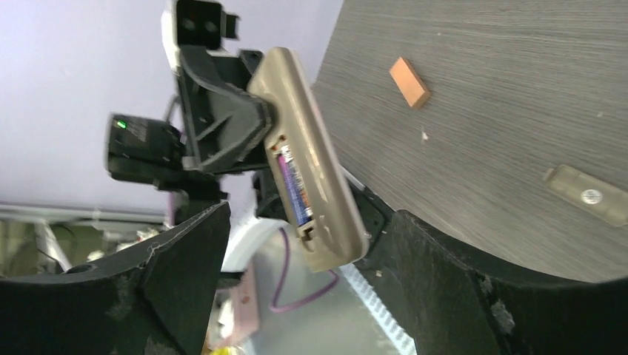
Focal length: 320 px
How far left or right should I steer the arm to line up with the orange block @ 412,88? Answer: 122 millimeters to the right
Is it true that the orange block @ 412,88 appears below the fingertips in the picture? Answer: no
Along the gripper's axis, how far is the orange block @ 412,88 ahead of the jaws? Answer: roughly 256 millimeters
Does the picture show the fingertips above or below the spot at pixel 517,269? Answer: above
